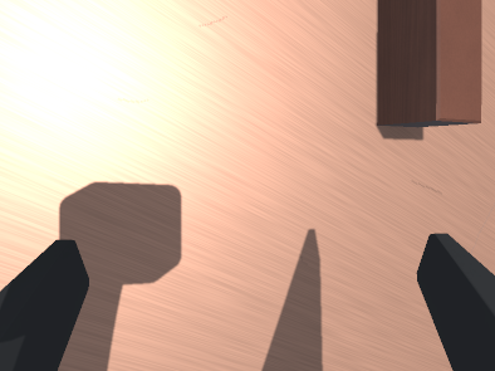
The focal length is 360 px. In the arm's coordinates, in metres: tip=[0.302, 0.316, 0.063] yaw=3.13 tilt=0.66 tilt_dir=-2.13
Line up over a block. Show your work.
Block: at (430, 44)
Going straight down, the gripper lands at: (203, 220)
Gap right in the picture ≈ 0.084 m
Gap up in the picture ≈ 0.068 m
Picture right, in the arm's axes = (cos(yaw), sin(yaw)) = (cos(3.13), sin(3.13)) = (-1.000, 0.012)
Picture up, in the arm's axes = (-sin(yaw), cos(yaw)) = (-0.012, -1.000)
Move = gap right · picture right + gap up · picture up = 0.084 · (-1.000, 0.012) + 0.068 · (-0.012, -1.000) = (-0.085, -0.067) m
Goal = tip + move = (0.302, 0.316) + (-0.085, -0.067) = (0.217, 0.249) m
Length of the move = √((-0.085)² + (-0.067)²) = 0.108 m
Lined up to begin with (within 0.02 m)? 0.108 ≥ 0.02, so no
